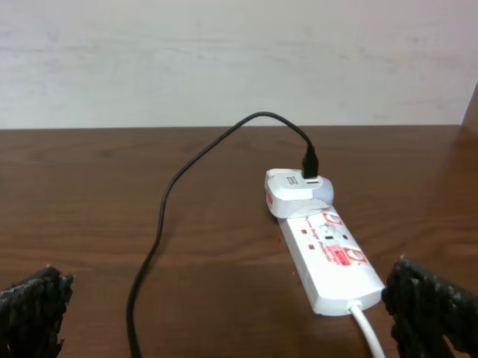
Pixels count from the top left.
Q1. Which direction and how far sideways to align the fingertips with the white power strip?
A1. 10.4 cm right

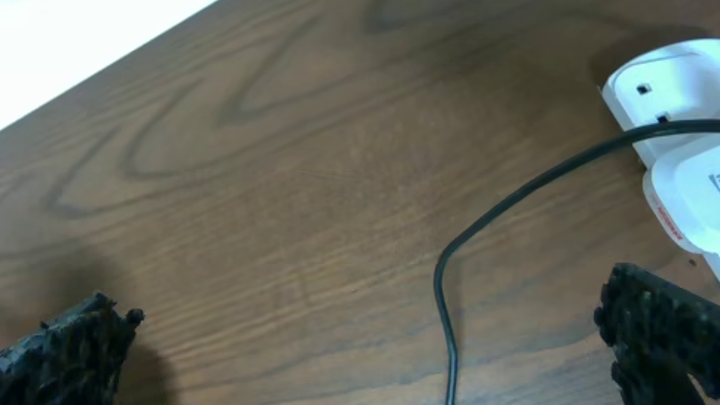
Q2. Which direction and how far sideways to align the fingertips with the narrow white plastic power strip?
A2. 18.2 cm right

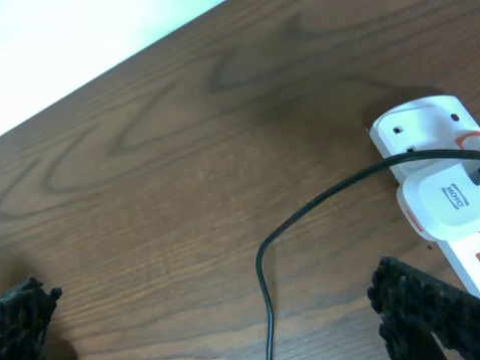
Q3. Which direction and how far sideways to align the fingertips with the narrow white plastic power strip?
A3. 17.9 cm right

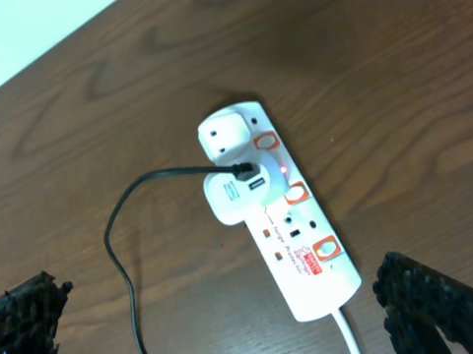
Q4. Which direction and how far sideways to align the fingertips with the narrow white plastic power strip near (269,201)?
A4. 5.1 cm right

